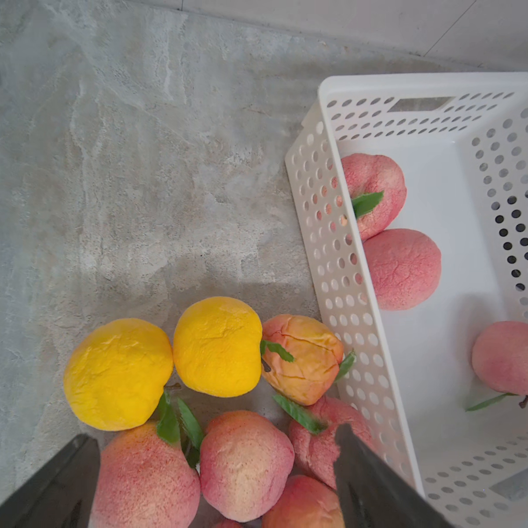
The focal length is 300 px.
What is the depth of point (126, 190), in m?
0.261
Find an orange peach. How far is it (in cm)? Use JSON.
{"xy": [149, 488], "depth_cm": 17.5}
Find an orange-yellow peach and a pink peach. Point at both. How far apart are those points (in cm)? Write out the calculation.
Orange-yellow peach: pixel (302, 378), depth ≈ 22.2 cm
Pink peach: pixel (401, 254), depth ≈ 24.1 cm
Offset across the image ≈ 12.4 cm
Depth offset = 24.1 - 22.2 = 1.9 cm
Distance = sqrt(offset across the image^2 + depth offset^2) = sqrt(12.4^2 + 1.9^2) = 12.5 cm
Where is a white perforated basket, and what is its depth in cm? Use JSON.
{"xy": [501, 464], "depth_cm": 25.2}
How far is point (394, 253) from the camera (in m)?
0.243
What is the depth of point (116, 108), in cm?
27.0
